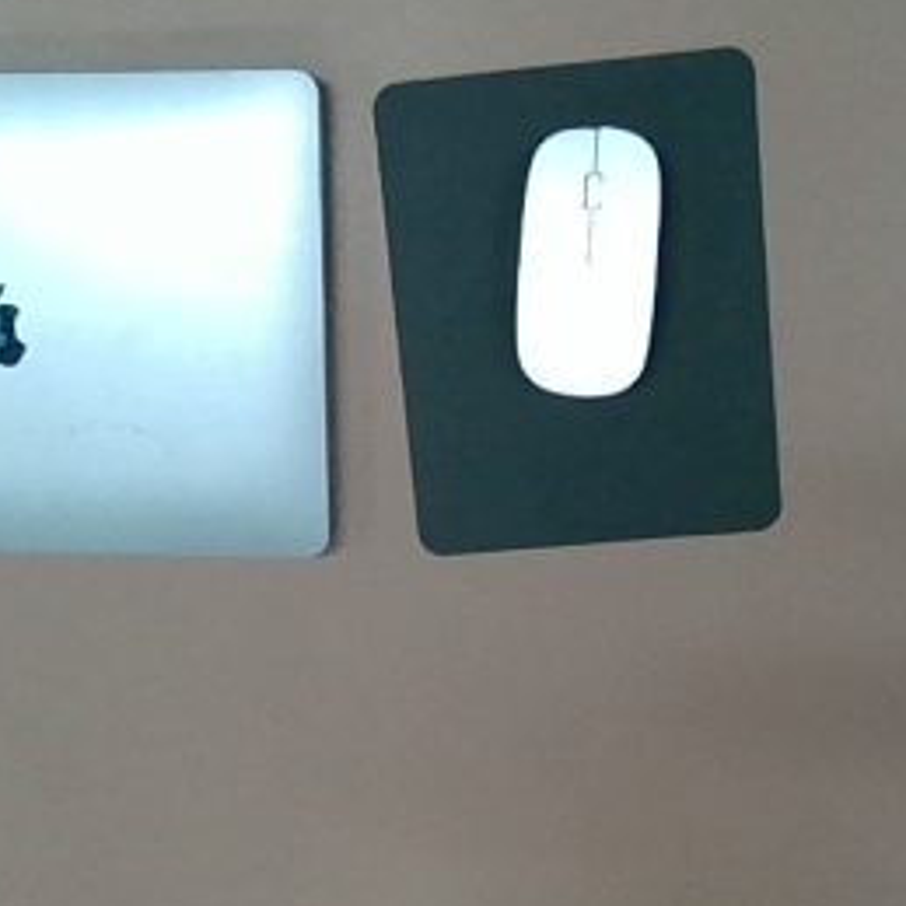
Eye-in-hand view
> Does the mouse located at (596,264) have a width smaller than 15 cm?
yes
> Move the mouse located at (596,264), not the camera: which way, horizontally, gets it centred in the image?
left
